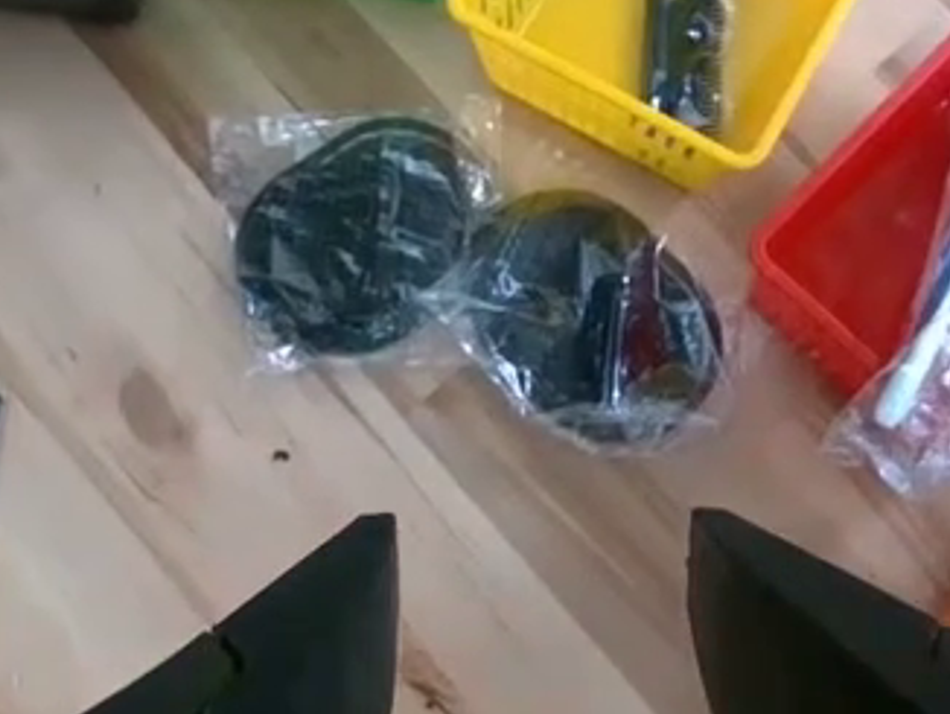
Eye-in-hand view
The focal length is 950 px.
Question: How far must the arm move sideways so the gripper is aligned with the red basket seen at <840, 246> in millimeters?
Answer: right: 125 millimeters

Question: What's the forward offset of the red basket seen at <840, 246> from the fingertips along the tool axis in millimeters?
Answer: about 243 millimeters

